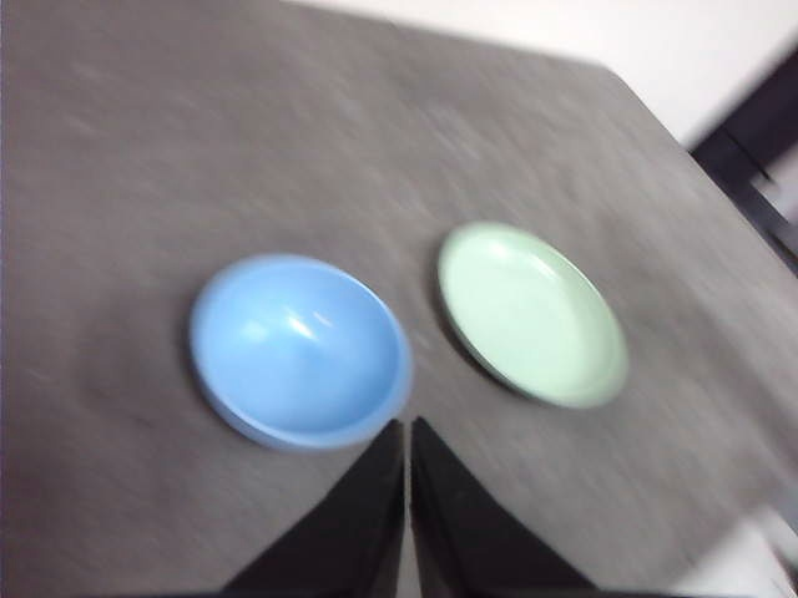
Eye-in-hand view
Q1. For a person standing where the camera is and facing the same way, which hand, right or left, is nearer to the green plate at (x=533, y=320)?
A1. right

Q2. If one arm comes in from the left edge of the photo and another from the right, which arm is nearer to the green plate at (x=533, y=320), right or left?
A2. right

